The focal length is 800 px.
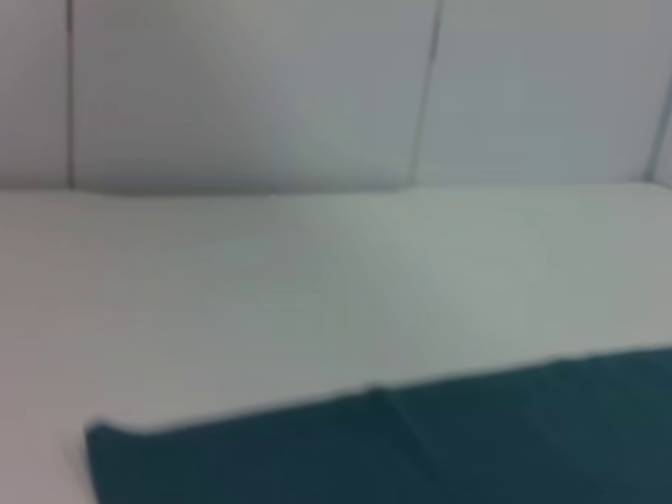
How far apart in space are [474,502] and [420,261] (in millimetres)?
352

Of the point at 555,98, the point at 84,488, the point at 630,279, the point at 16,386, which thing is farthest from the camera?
the point at 555,98

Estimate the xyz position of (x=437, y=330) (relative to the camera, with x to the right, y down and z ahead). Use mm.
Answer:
(79, 62, 623)

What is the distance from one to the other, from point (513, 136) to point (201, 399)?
655 mm

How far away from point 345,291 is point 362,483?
0.842 ft

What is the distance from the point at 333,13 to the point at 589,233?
1.218ft

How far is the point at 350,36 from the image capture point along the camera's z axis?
880mm

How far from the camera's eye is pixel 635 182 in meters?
1.13

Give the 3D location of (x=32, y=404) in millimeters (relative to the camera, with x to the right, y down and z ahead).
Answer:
(-176, 89, 470)

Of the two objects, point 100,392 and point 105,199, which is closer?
point 100,392

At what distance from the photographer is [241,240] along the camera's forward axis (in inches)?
29.80

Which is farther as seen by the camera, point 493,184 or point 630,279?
point 493,184

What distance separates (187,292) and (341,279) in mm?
137

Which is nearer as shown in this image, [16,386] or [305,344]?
[16,386]

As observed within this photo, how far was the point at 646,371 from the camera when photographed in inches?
23.33

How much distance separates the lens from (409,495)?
0.43 m

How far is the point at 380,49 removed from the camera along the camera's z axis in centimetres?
90.0

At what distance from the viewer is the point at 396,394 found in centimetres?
52.4

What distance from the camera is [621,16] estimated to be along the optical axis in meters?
1.02

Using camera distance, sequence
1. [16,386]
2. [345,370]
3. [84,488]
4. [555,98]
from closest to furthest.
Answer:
[84,488] < [16,386] < [345,370] < [555,98]

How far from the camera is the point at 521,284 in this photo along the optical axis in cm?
73.2

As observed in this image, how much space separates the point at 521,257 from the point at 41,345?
46.6 centimetres

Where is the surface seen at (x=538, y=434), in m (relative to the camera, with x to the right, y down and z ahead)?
(0.126, 0.114, 0.498)
